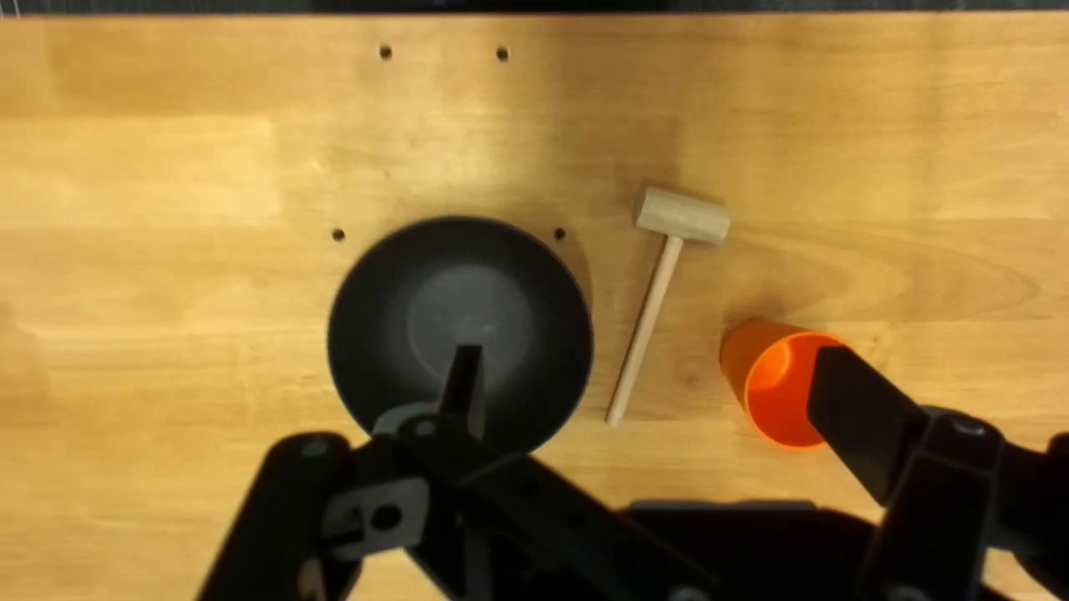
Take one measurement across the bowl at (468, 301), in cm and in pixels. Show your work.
True size ≈ 17.3 cm
Edge pixels: (332, 310), (591, 353)
Apparent size = √((591 − 332)² + (353 − 310)²) = 263 px
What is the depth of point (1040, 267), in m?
0.47
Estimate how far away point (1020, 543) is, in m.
0.11
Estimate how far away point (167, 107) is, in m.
0.43
